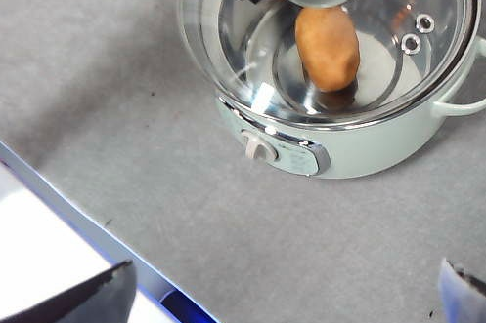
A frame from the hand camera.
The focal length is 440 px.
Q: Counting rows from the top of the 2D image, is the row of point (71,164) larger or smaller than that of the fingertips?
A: Smaller.
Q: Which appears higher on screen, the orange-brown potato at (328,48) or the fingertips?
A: The orange-brown potato at (328,48).
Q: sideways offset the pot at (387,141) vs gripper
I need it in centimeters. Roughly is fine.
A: Right: 8 cm.
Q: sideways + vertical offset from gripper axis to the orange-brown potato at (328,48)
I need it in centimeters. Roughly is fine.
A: Right: 3 cm and up: 5 cm.
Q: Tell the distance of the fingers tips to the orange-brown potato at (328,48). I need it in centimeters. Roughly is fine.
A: About 30 cm.
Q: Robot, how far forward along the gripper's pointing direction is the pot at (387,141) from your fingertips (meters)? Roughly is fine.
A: About 0.25 m.
